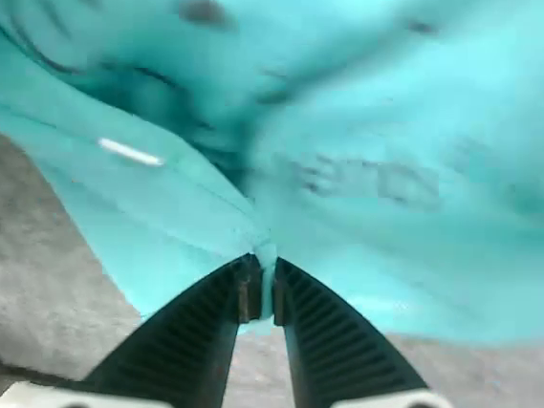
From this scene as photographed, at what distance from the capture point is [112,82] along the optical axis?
13.2 centimetres

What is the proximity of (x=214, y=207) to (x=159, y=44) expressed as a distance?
0.166 ft

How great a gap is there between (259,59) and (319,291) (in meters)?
0.067

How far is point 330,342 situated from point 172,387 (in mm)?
35

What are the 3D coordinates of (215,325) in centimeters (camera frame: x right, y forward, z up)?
(-1.3, 10.3, -2.8)

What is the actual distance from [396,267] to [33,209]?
0.471 feet

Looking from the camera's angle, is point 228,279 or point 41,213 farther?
point 41,213

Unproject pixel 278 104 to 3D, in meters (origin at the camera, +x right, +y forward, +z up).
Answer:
(0.002, 0.129, 0.030)

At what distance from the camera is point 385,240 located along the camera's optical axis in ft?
0.497

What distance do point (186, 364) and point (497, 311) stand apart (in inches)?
4.84

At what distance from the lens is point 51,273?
200 millimetres

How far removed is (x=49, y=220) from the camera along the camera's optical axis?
0.593 feet

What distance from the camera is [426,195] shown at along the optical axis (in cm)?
14.0

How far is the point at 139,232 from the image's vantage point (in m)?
0.158

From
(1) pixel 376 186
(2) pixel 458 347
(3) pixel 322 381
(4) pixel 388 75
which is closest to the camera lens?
(3) pixel 322 381

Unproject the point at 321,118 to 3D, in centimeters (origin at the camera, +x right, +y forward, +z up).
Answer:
(1.5, 12.9, 2.6)

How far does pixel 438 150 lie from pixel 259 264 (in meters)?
0.065

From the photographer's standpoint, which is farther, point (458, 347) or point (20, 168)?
point (458, 347)

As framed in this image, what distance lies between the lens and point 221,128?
0.447 feet

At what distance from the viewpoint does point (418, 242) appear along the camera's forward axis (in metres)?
0.149

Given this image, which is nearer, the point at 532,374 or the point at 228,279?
the point at 228,279

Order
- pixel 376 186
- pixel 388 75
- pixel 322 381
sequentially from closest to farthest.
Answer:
1. pixel 322 381
2. pixel 388 75
3. pixel 376 186

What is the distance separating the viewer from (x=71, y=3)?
12.0cm
